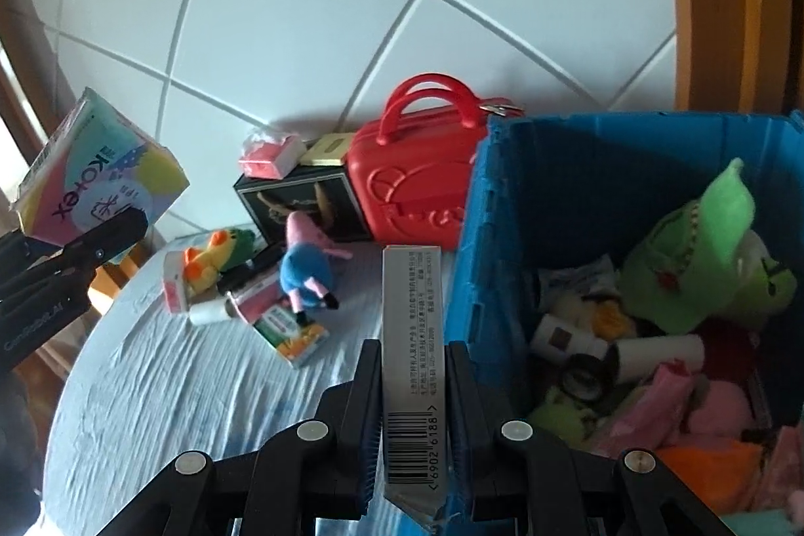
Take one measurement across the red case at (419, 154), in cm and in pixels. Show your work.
True size ≈ 29.6 cm
Edge pixels: (385, 243), (449, 77)
Size in the image = √((449 - 385)² + (243 - 77)²) = 178 px
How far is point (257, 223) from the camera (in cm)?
83.0
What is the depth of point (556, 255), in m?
0.541
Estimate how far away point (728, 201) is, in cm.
30.3
